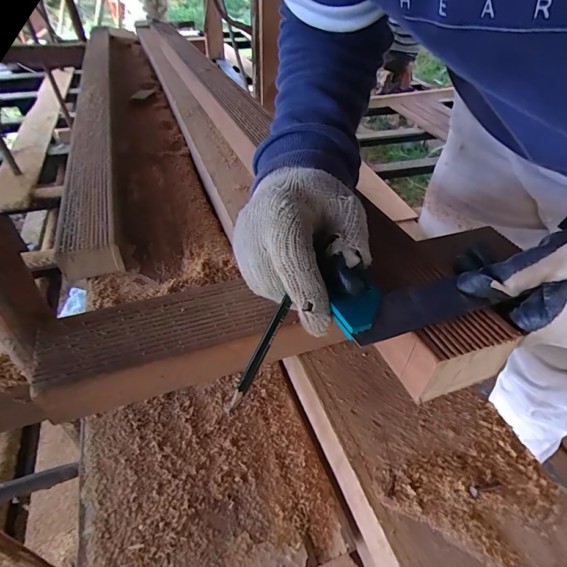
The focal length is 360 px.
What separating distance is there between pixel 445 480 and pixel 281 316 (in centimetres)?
16.6

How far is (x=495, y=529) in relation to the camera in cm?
23.8

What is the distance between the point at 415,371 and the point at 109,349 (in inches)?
8.60

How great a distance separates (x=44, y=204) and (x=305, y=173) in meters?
2.426

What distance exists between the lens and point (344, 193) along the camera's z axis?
0.260 metres

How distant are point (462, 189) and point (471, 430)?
318mm

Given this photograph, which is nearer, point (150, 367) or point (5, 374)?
point (150, 367)

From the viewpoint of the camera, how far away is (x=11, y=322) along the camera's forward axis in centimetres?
27.8

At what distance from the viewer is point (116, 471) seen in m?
0.289

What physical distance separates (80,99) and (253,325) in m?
0.719

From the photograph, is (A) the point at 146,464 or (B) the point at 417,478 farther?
(A) the point at 146,464

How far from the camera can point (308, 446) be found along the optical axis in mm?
312

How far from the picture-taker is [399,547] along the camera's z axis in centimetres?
22.9

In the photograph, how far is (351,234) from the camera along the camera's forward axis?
246mm

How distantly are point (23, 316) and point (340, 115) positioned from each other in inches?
12.41

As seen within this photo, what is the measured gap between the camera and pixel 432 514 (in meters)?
0.242

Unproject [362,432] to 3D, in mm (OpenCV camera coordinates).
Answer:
(61, 116, 280)

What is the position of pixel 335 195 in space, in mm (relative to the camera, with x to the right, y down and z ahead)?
(37, -63, 257)

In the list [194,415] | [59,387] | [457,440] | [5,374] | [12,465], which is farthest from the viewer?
[12,465]

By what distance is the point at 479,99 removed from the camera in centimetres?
43.4

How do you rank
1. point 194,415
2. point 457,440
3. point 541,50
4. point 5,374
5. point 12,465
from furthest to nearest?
1. point 12,465
2. point 5,374
3. point 194,415
4. point 457,440
5. point 541,50

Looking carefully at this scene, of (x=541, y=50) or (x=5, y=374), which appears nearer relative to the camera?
(x=541, y=50)

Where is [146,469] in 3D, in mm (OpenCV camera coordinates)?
(-110, 150, 290)
